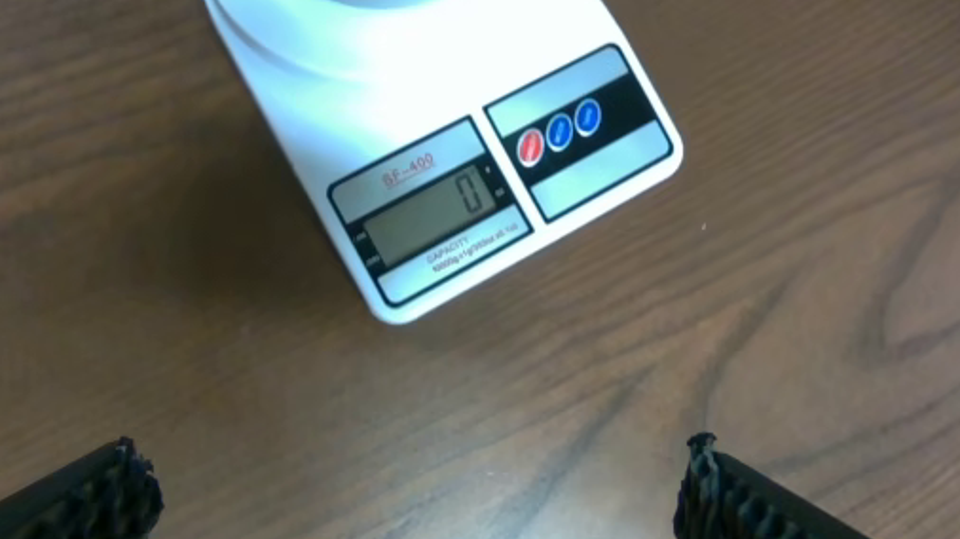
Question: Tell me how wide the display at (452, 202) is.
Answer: 21 millimeters

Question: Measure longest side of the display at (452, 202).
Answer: 51 millimeters

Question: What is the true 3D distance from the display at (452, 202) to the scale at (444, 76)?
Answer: 52 millimeters

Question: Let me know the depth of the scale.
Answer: 254 millimeters

